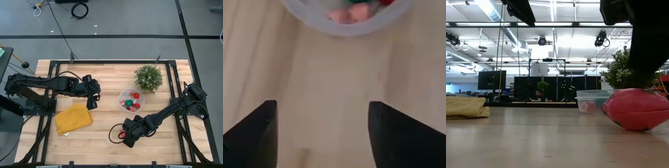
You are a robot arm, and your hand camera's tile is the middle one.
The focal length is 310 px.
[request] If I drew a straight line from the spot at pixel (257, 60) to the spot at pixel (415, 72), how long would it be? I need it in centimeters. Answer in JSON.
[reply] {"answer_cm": 18.4}
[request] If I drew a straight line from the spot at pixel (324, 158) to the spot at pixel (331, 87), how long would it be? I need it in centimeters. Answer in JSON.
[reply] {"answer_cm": 7.9}
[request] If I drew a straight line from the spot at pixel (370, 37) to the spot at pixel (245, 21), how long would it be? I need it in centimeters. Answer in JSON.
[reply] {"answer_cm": 15.9}
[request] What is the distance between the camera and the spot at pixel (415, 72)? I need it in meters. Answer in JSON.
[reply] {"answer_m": 0.352}
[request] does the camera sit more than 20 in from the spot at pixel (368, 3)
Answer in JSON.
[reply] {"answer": false}
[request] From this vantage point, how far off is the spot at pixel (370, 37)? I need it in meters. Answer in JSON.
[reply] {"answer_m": 0.364}
